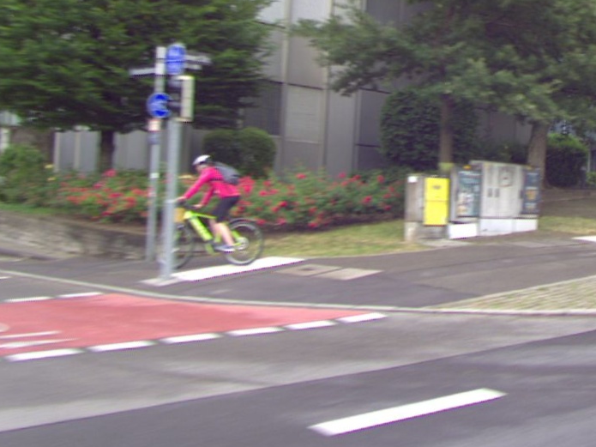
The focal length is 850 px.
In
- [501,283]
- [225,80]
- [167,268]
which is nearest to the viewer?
[501,283]

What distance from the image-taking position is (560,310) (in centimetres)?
954

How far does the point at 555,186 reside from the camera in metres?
26.8

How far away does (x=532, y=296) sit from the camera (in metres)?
10.3

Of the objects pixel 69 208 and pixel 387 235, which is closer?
pixel 387 235

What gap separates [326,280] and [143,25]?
871 centimetres

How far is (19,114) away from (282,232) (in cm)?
640

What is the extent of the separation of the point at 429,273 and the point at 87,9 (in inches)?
381

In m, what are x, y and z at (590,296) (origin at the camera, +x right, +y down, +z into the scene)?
(3.62, 0.88, 10.20)

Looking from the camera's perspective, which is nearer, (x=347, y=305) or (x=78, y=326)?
(x=78, y=326)

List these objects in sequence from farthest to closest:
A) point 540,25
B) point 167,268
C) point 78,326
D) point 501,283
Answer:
point 540,25 → point 167,268 → point 501,283 → point 78,326

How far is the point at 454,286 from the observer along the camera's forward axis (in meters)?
11.0

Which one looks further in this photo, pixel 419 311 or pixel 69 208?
pixel 69 208

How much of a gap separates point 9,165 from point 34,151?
0.77m

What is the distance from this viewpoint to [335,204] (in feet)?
60.4

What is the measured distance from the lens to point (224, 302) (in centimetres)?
1090

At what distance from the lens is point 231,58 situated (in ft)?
62.0

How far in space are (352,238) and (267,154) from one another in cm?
793

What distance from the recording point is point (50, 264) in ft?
52.4

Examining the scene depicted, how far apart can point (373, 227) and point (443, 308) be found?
7.60 meters

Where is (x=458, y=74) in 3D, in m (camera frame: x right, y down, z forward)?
(3.11, -2.78, 16.10)

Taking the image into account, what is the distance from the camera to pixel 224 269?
43.7 feet

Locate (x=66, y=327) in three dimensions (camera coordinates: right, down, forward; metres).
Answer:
(-2.31, 1.00, 9.23)
